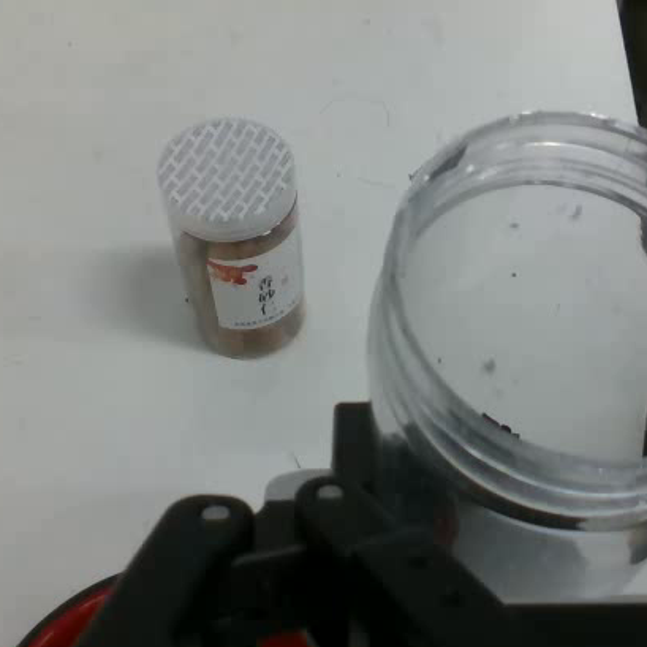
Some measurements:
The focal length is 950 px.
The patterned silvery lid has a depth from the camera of 44.4 centimeters.
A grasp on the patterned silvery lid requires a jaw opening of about 6.1 centimeters.
